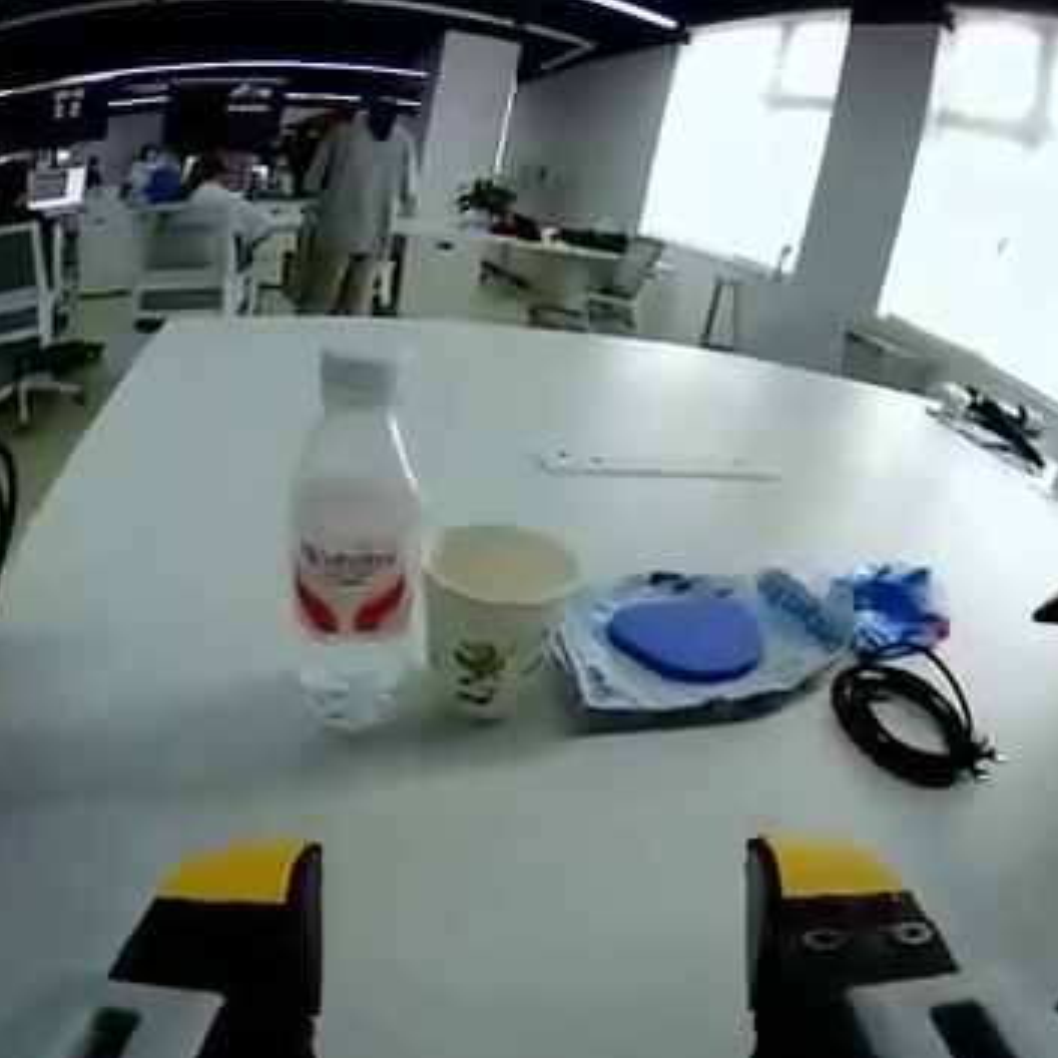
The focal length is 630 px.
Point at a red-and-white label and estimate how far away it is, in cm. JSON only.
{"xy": [353, 590], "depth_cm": 24.3}
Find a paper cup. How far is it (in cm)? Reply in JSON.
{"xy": [488, 602], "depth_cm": 26.7}
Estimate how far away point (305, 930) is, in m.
0.080
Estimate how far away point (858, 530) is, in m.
0.613
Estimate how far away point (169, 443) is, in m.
0.506
